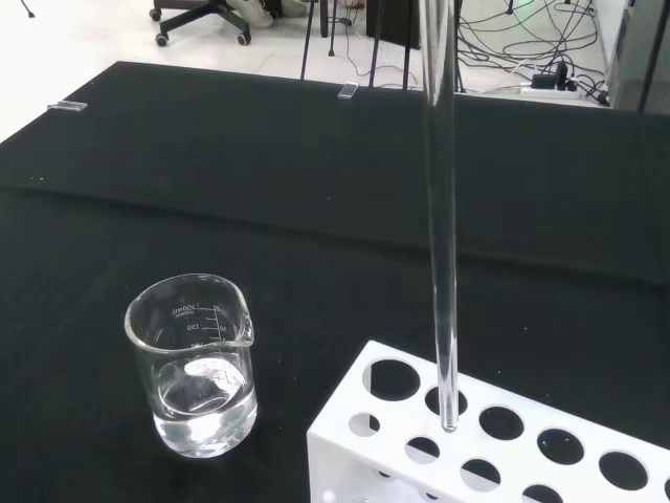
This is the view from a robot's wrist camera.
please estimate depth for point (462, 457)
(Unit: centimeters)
Estimated at 30.1 centimeters.

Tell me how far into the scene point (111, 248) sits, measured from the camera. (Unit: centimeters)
57.8 centimeters from the camera.

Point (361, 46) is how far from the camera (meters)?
That's 2.966 meters.

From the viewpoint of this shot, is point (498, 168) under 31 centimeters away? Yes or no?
no

